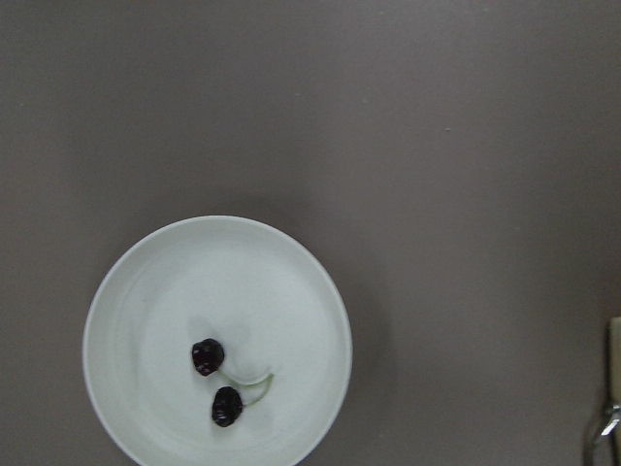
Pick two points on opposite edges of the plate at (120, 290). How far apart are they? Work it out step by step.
Physical size ≈ 19.6 cm
Edge pixels: (83, 340), (351, 340)
Size in the image = 351 - 83 = 268 px
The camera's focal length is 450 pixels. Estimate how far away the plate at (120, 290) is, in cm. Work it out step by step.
Distance from the camera = focal length × physical size / size in the image = 450 × 19.6 / 268 = 32.9 cm
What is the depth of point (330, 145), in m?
0.348
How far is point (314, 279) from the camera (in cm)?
32.9
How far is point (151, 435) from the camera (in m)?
0.343
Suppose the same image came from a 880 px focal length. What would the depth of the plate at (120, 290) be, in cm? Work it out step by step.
Distance from the camera = focal length × physical size / size in the image = 880 × 19.6 / 268 = 64.4 cm
